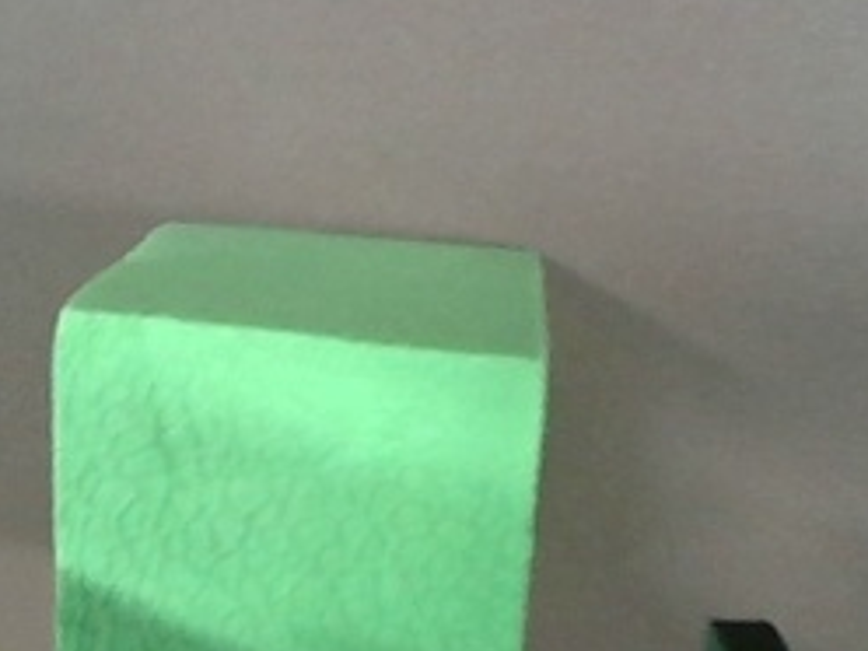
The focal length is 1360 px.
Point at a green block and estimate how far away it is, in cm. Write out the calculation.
Position in the image: (292, 512)
Opposite edges: (52, 499), (534, 536)
Size in pixels = √((534 - 52)² + (536 - 499)²) = 483 px
Real size ≈ 5.8 cm
Distance = focal length × real size / size in pixels = 1360 × 5.8 / 483 = 16.3 cm
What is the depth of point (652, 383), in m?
0.216
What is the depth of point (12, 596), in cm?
23.5
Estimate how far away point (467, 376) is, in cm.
15.8
